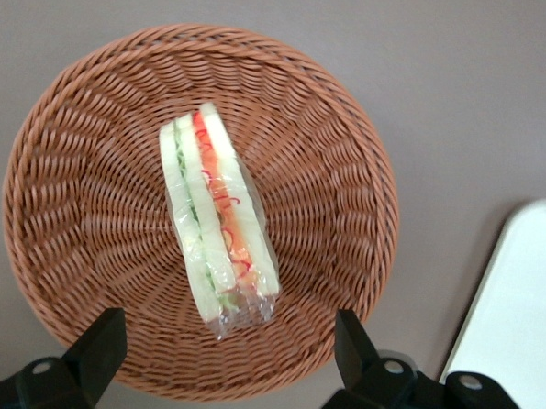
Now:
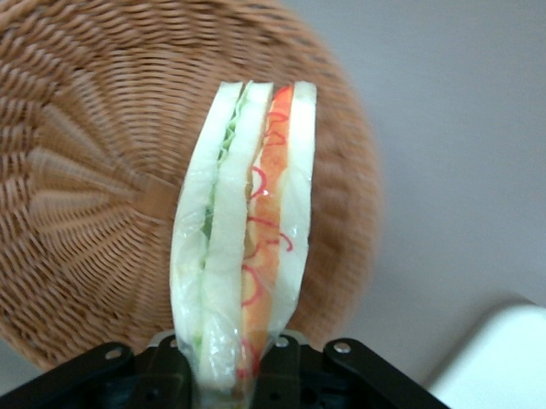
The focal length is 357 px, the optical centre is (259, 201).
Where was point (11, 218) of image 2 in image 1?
[86, 282]
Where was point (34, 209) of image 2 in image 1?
[101, 268]
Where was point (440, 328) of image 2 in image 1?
[466, 247]
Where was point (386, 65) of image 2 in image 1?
[353, 50]
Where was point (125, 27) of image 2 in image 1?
[132, 93]
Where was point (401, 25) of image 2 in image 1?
[354, 13]
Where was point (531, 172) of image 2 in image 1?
[497, 97]
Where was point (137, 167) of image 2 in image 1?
hidden
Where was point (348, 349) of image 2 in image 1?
on the gripper
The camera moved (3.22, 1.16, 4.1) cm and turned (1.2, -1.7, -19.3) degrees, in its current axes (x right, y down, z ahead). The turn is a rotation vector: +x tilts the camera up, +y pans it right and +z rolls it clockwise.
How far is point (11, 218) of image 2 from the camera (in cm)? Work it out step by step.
In image 1: (86, 282)
Lens distortion: small
With the camera's turn undone = (86, 282) rotated by (-1.2, 1.7, 19.3) degrees = (80, 229)
Disparity in x = 80 - 11 = 69 px
Pixels from centre = 80 - 259 = -179 px
Depth = (focal length · move right - pixels from centre · move ahead) / disparity = (357 · 3.22 - (-179) · 4.1) / 69 = (1149.54 - (-733.9)) / 69 = 1883.44 / 69 = 27.3 cm
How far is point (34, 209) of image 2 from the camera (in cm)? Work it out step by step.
In image 1: (101, 268)
Lens distortion: small
With the camera's turn undone = (101, 268) rotated by (-1.2, 1.7, 19.3) degrees = (99, 221)
Disparity in x = 99 - 34 = 65 px
Pixels from centre = 99 - 259 = -160 px
Depth = (focal length · move right - pixels from centre · move ahead) / disparity = (357 · 3.22 - (-160) · 4.1) / 65 = (1149.54 - (-656)) / 65 = 1805.54 / 65 = 27.8 cm
